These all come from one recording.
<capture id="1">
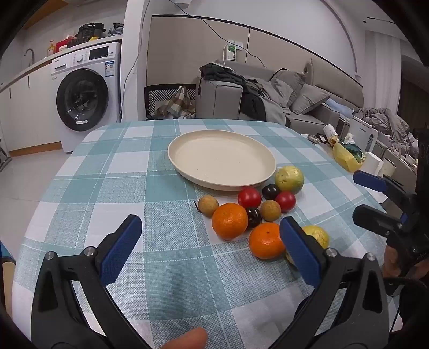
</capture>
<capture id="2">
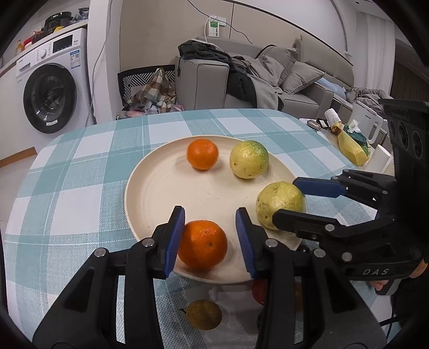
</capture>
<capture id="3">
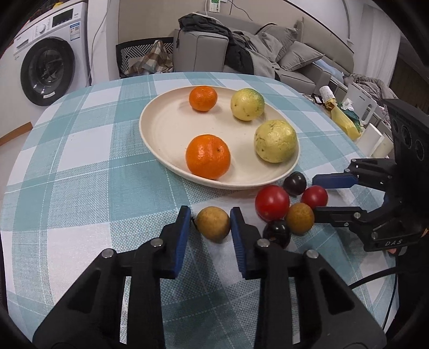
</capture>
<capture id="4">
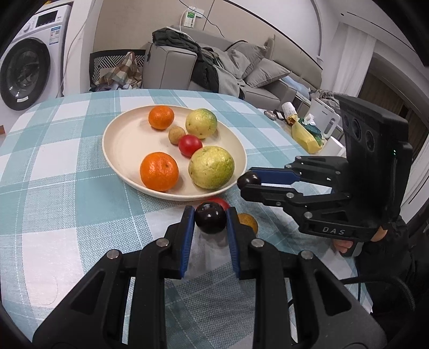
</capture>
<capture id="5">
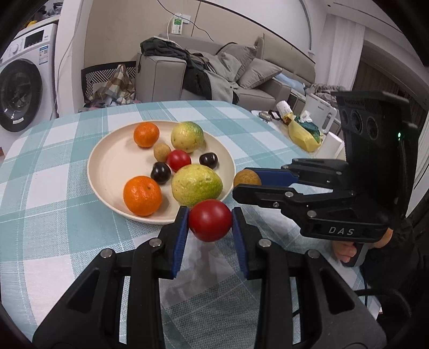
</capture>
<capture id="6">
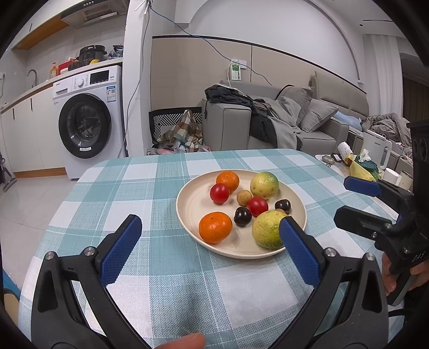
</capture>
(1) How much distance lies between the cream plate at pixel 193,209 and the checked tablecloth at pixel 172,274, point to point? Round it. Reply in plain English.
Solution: Straight line: 11 cm.
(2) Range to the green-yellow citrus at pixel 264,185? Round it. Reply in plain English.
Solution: 25 cm, roughly.
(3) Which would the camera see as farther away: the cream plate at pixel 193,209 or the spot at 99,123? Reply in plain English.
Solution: My answer is the spot at 99,123.
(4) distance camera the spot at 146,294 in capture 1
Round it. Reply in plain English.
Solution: I'd estimate 11 cm.
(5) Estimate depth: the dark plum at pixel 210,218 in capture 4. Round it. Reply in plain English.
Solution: Somewhere near 11 cm.
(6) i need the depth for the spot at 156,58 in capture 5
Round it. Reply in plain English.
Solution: It's roughly 72 cm from the lens.
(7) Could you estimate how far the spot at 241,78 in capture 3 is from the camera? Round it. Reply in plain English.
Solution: Roughly 39 cm.
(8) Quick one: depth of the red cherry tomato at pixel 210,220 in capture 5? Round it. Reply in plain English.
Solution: The depth is 10 cm.
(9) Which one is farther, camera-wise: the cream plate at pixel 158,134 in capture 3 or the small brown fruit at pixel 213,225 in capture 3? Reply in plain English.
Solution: The cream plate sits farther back.
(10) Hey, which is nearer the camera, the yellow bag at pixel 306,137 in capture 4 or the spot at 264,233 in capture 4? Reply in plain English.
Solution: I'd say the spot at 264,233 in capture 4.
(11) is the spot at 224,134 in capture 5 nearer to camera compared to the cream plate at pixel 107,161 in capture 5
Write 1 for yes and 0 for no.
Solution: 0
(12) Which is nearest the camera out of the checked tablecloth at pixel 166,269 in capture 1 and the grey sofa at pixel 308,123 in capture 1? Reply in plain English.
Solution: The nearer one is the checked tablecloth.
